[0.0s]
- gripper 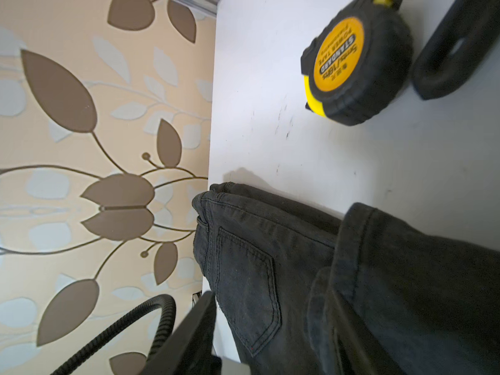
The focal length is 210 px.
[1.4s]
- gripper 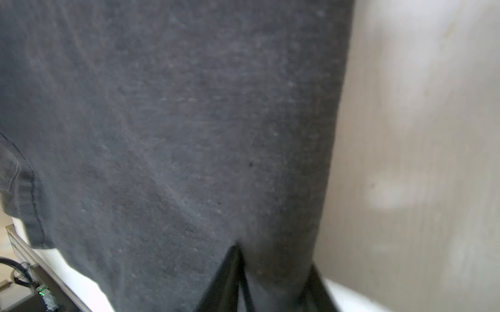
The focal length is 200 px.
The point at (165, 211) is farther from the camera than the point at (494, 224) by 0.050 m.
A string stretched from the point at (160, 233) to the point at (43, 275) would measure 0.481 m.
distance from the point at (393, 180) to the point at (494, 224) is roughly 0.029 m
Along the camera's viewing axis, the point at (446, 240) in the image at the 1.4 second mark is 0.064 m out.
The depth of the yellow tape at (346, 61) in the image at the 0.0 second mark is 0.115 m.
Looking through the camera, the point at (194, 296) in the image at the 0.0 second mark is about 0.649 m away.
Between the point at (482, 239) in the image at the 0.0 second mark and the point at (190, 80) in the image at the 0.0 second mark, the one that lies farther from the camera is the point at (190, 80) in the image at the 0.0 second mark.
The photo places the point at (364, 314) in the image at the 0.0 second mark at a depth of 0.111 m.
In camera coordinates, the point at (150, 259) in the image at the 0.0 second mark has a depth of 0.583 m.
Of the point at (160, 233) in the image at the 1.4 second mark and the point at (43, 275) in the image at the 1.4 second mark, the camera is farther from the point at (43, 275) in the image at the 1.4 second mark.
